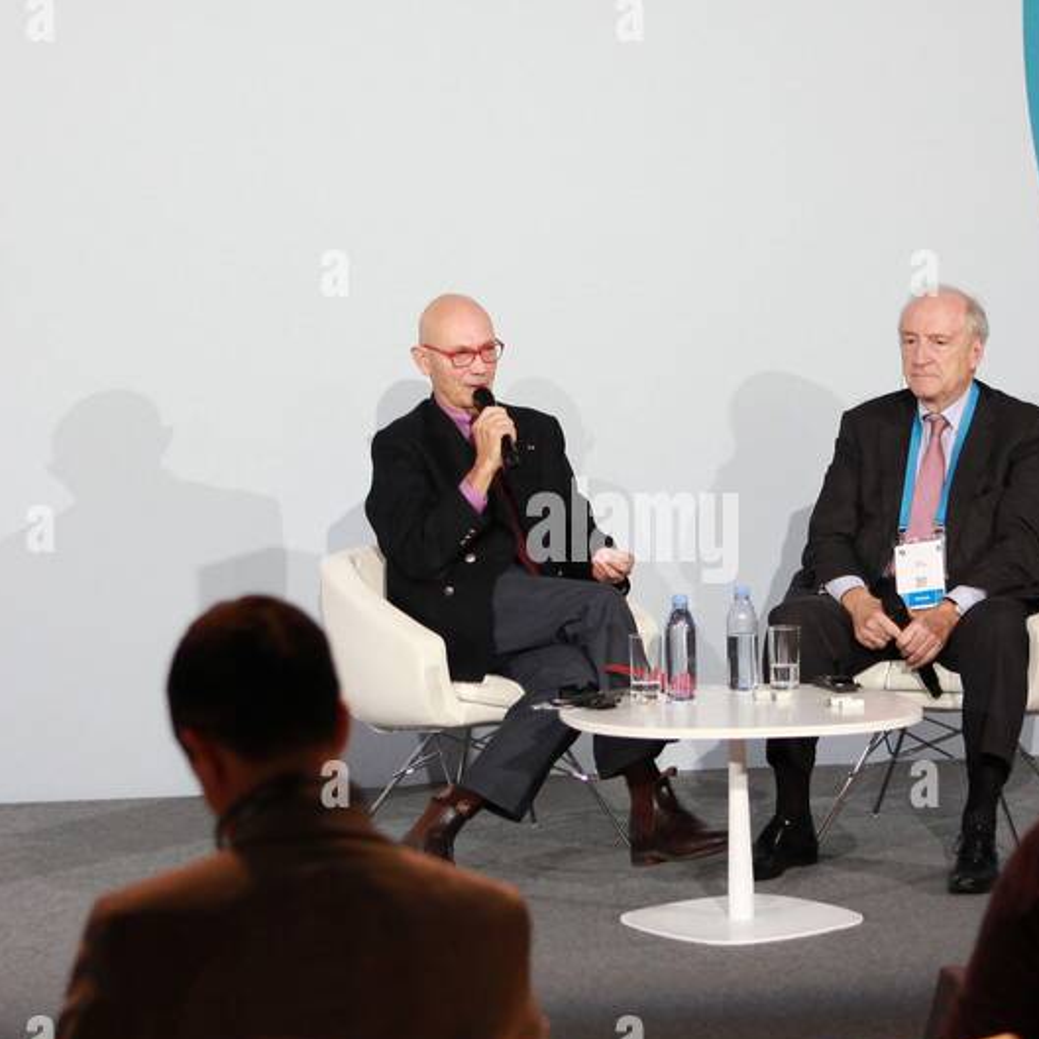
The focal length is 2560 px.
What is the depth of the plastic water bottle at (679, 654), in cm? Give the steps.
Edge pixels: (679, 594), (681, 700)
Real span ≈ 22.6 cm
Span in the image = √((681 − 679)² + (700 − 594)²) = 106 px
Distance from the camera = focal length × real span ÷ span in the image = 2560 × 22.6 ÷ 106 = 545.8 cm
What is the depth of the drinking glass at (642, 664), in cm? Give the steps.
Edge pixels: (637, 624), (637, 704)
Real span ≈ 17.0 cm
Span in the image = 704 − 624 = 80 px
Distance from the camera = focal length × real span ÷ span in the image = 2560 × 17.0 ÷ 80 = 544.0 cm
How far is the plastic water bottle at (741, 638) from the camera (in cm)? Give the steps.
Edge pixels: (743, 585), (743, 692)
Real span ≈ 22.7 cm
Span in the image = 692 − 585 = 107 px
Distance from the camera = focal length × real span ÷ span in the image = 2560 × 22.7 ÷ 107 = 543.1 cm
